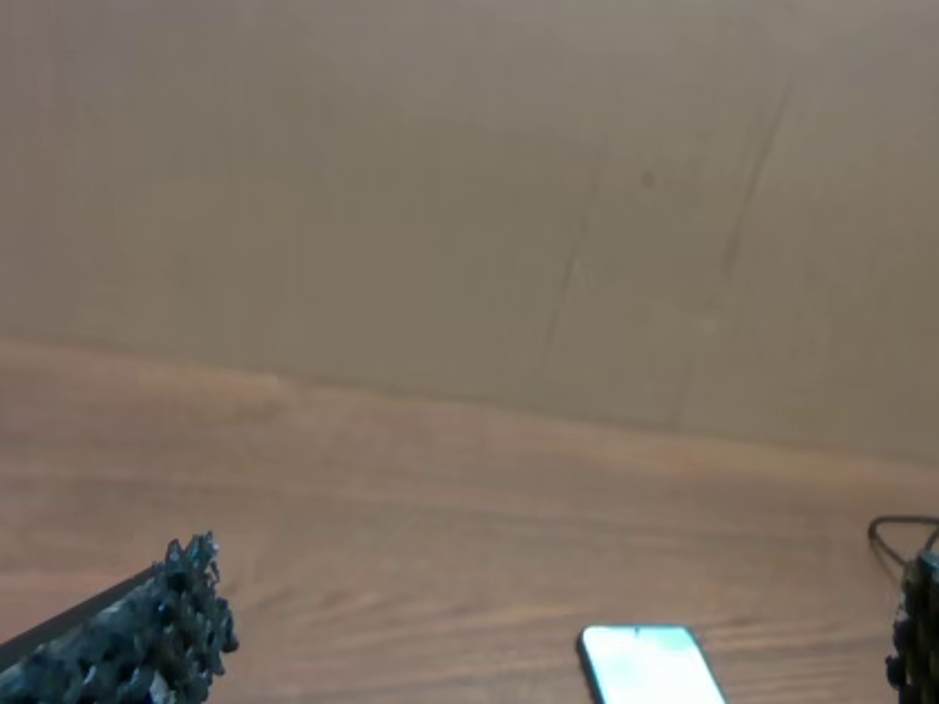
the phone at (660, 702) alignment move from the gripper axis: right 0.053m, down 0.282m
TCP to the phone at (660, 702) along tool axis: 0.199m
